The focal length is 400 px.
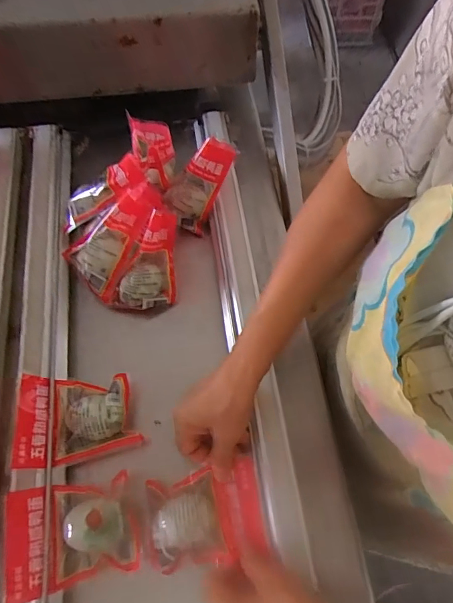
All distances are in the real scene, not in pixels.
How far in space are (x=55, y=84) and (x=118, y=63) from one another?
3.52 inches

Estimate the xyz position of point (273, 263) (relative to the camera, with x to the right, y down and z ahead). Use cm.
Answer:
(6.2, -4.9, 52.6)

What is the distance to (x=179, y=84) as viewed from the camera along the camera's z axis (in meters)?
0.586

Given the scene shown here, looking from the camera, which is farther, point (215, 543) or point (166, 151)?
point (166, 151)

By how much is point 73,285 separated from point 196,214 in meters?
0.181

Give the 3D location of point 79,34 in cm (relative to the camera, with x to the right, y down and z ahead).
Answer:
(-17.2, -31.3, 49.1)

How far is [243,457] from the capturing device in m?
0.385

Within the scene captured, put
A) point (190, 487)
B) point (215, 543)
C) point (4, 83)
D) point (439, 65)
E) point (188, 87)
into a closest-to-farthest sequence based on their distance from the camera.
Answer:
1. point (439, 65)
2. point (215, 543)
3. point (190, 487)
4. point (4, 83)
5. point (188, 87)

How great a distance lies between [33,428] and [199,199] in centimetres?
32.3

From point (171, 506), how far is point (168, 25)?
1.782 feet

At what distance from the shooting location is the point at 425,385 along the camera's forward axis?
0.728ft

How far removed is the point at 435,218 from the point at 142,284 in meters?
0.318

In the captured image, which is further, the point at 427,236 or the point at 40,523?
the point at 40,523

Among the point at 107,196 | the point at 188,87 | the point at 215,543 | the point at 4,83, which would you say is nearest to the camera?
the point at 215,543

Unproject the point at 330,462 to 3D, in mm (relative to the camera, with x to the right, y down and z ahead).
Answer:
(141, 220, 519)

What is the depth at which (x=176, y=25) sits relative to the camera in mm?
505

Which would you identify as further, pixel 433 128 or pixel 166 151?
pixel 166 151

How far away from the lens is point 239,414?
33.7 cm

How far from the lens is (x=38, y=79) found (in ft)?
1.762

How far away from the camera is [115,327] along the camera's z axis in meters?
0.536

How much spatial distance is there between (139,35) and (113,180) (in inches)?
7.46

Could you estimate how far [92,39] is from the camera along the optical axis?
1.644 ft

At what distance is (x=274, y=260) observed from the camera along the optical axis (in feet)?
1.735
